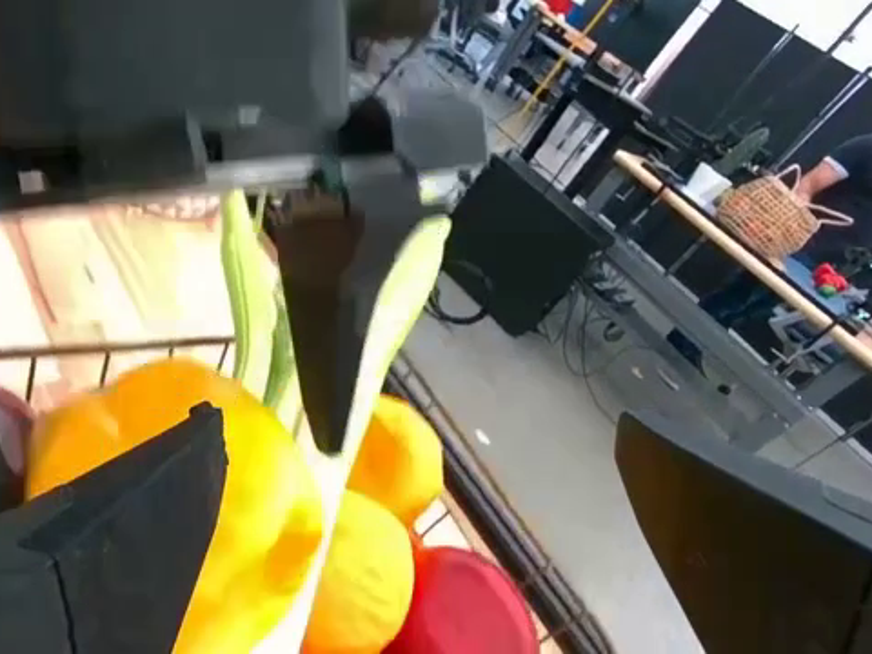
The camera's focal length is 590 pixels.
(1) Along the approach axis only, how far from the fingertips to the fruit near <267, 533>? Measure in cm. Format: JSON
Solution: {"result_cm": 2.5}
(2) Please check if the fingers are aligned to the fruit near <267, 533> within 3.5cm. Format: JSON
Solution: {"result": false}
